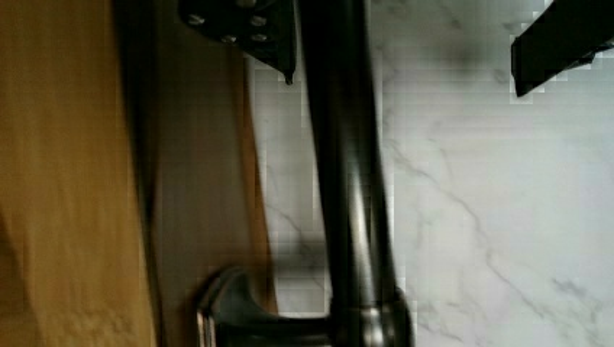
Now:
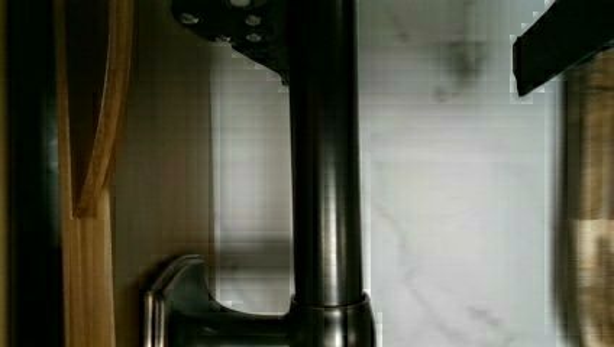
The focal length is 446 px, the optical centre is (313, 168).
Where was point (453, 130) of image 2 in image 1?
[516, 109]
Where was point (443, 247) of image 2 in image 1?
[519, 225]
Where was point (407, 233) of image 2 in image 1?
[481, 215]
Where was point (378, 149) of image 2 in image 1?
[442, 137]
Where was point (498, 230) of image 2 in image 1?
[573, 201]
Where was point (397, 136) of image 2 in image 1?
[459, 122]
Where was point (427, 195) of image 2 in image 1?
[497, 176]
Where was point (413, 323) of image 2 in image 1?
[497, 301]
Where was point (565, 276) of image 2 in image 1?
out of view
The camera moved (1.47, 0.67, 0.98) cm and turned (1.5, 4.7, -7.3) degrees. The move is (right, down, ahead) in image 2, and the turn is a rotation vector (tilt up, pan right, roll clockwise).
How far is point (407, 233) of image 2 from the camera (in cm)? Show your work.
Same point in image 1: (481, 215)
Lens distortion: small
With the camera's turn undone = (481, 215) rotated by (-1.5, -4.7, 7.3) degrees = (433, 244)
Shift in x = 433 - 407 = 26 px
Pixels from centre = 433 - 313 = 120 px
Depth = (focal length * move right - pixels from centre * move ahead) / shift = (446 * 1.47 - 120 * 0.98) / 26 = (655.62 - 117.6) / 26 = 538.02 / 26 = 20.7 cm
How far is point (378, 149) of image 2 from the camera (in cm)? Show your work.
Same point in image 1: (442, 137)
Lens distortion: small
With the camera's turn undone = (442, 137) rotated by (-1.5, -4.7, 7.3) degrees = (405, 163)
Shift in x = 405 - 378 = 27 px
Pixels from centre = 405 - 313 = 92 px
Depth = (focal length * move right - pixels from centre * move ahead) / shift = (446 * 1.47 - 92 * 0.98) / 27 = (655.62 - 90.16) / 27 = 565.46 / 27 = 20.9 cm
